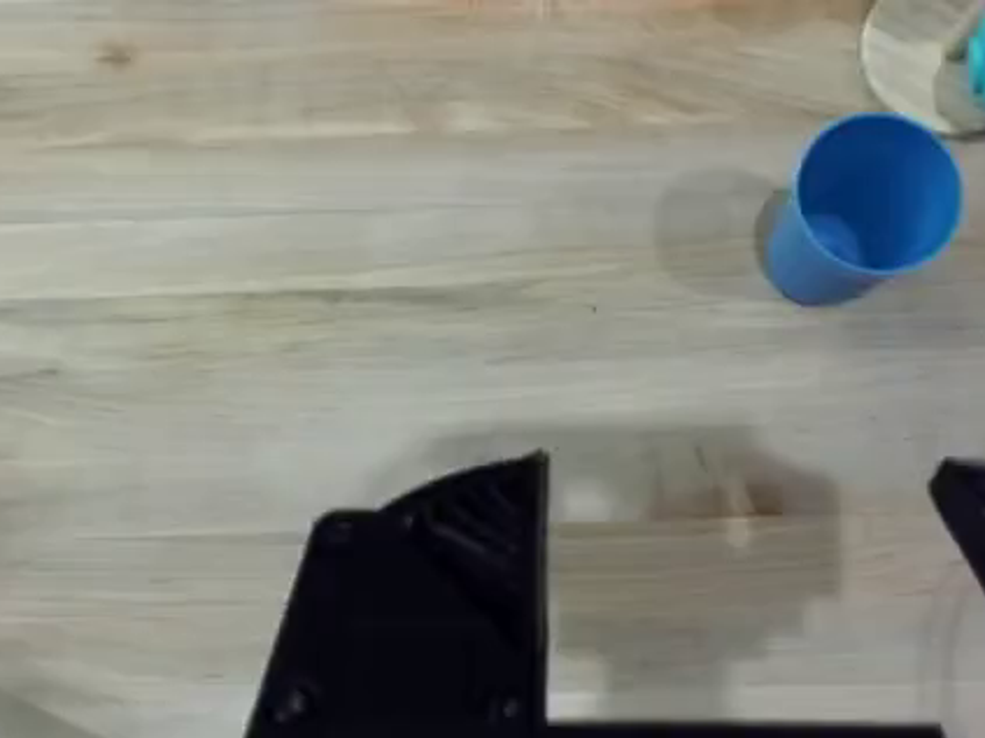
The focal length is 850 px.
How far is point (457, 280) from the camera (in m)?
0.487
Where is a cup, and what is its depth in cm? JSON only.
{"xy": [867, 220], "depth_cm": 46.2}
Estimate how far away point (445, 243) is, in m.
0.490
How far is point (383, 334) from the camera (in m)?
0.485
